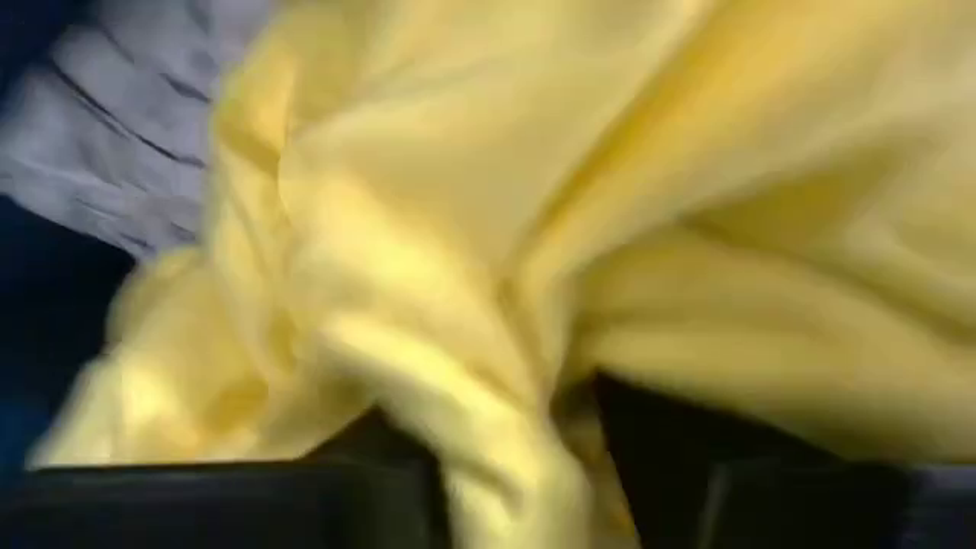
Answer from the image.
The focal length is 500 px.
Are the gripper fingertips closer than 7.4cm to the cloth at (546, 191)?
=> yes
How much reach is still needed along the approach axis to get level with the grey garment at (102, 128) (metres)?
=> 0.057
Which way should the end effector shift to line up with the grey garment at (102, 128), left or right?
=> left
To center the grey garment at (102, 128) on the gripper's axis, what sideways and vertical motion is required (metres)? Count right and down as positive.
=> -0.129, -0.046
